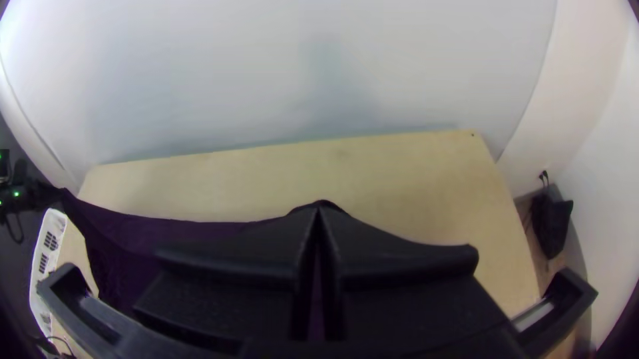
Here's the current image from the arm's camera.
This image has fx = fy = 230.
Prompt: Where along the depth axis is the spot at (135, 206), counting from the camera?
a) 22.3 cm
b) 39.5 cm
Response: b) 39.5 cm

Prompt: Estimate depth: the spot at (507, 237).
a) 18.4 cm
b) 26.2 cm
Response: b) 26.2 cm

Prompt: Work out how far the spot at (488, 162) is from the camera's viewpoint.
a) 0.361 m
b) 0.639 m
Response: a) 0.361 m

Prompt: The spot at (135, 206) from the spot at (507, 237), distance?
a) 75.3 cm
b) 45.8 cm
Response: a) 75.3 cm

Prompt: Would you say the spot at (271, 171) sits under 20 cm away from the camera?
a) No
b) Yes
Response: a) No

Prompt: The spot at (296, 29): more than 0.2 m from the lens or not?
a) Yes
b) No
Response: a) Yes

